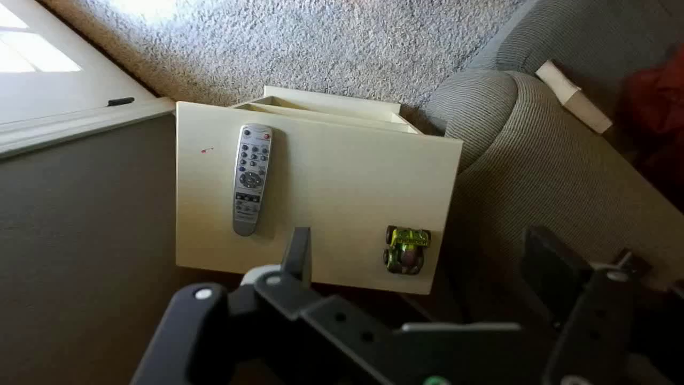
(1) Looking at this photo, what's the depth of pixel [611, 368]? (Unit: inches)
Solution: about 2.8 in
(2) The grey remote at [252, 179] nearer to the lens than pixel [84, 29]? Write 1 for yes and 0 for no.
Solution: 1
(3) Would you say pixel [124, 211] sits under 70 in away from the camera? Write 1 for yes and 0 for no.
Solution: 1
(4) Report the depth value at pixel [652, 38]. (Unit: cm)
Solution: about 78.6 cm
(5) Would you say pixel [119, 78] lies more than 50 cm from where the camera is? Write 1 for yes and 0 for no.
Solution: 1
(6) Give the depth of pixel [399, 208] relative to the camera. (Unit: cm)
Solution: about 60.7 cm
